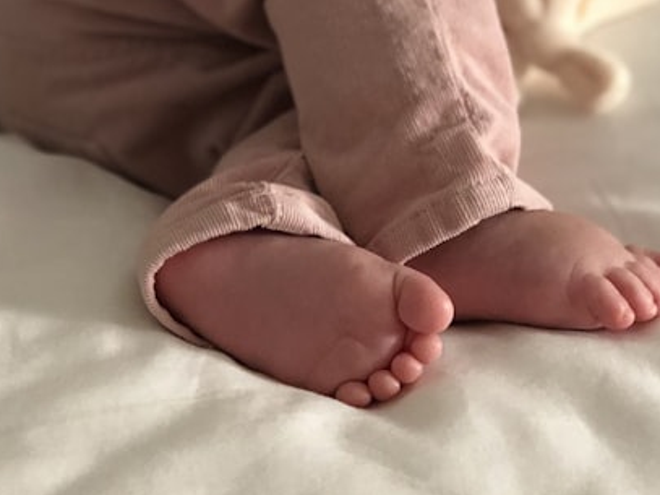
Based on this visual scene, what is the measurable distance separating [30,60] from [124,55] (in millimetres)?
58

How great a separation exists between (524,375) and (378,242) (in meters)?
0.09

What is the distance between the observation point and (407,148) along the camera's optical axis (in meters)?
0.72

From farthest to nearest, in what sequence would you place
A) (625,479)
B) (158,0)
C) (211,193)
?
1. (158,0)
2. (211,193)
3. (625,479)

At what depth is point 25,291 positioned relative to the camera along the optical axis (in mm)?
719

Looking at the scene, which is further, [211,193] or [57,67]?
[57,67]

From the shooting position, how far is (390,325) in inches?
26.1

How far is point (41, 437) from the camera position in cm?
63

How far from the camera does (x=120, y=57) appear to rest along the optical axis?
88 cm

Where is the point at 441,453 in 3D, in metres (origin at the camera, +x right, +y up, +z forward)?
(0.04, -0.08, 0.62)

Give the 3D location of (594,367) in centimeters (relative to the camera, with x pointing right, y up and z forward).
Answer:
(11, -5, 67)

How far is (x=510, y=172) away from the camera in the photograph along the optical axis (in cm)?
73

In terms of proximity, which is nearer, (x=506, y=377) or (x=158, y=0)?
(x=506, y=377)

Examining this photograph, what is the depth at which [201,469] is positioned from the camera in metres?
0.61

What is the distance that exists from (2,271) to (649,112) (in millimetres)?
363

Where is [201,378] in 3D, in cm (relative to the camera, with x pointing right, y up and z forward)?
(-5, -5, 66)

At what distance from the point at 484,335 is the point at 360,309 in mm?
74

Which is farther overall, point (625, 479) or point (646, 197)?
point (646, 197)

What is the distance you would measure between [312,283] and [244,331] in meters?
0.04

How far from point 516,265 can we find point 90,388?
0.62 ft

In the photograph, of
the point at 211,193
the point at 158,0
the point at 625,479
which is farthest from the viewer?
the point at 158,0

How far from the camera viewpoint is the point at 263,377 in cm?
69

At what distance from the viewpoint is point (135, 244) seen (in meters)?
0.76
